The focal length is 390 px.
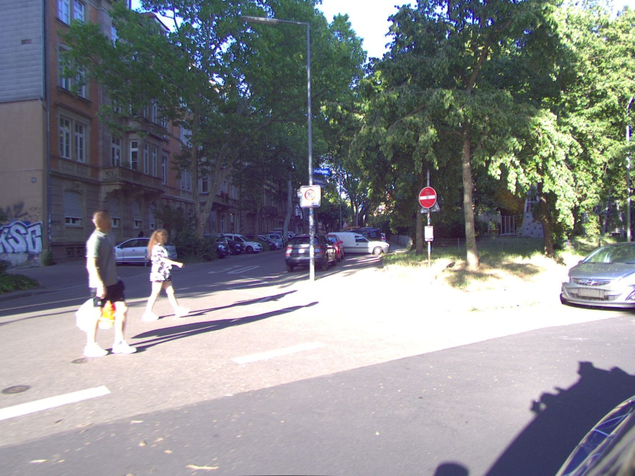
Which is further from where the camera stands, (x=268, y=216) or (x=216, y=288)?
(x=268, y=216)

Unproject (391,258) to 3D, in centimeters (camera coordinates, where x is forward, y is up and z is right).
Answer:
(1719, -83, 315)

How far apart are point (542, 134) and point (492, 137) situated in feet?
5.86

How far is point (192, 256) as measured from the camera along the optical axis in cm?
2208

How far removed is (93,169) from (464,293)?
2200cm

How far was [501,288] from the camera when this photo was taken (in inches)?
453

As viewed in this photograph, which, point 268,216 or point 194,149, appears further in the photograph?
point 268,216

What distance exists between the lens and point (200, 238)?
22737mm

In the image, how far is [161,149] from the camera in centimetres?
2805

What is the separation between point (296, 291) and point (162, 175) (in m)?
24.7

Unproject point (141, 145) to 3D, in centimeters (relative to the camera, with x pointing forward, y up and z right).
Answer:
(2546, 595, -1179)

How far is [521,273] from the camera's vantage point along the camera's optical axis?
44.0 feet

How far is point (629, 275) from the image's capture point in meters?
8.59

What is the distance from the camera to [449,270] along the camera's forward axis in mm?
13184

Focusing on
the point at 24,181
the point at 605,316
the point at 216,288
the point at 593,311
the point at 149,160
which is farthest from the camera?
the point at 149,160

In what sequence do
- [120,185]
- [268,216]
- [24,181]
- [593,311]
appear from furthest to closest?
1. [268,216]
2. [120,185]
3. [24,181]
4. [593,311]

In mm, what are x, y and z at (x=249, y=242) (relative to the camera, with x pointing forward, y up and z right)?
(32587, -334, -5734)

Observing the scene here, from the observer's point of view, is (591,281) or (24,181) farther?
(24,181)

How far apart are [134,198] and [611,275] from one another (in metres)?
26.3

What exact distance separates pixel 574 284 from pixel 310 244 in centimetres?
888

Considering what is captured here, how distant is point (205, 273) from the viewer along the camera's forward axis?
15.4m

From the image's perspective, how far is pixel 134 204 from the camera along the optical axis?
26.9 meters

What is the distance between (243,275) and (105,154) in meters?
15.0
